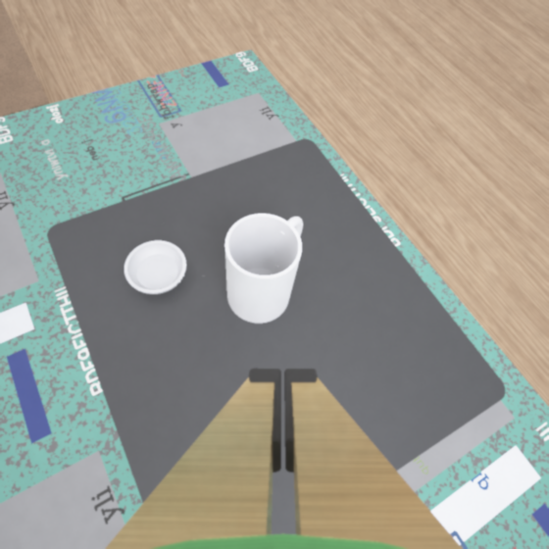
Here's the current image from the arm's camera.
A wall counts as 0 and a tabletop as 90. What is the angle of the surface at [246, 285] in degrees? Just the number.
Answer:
0
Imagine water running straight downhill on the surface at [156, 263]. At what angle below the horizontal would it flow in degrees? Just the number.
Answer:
0
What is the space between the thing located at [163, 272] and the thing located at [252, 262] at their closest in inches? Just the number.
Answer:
2.1
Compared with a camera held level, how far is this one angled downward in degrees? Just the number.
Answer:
61
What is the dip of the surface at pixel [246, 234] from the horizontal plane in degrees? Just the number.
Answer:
90
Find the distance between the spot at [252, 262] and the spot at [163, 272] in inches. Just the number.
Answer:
4.3
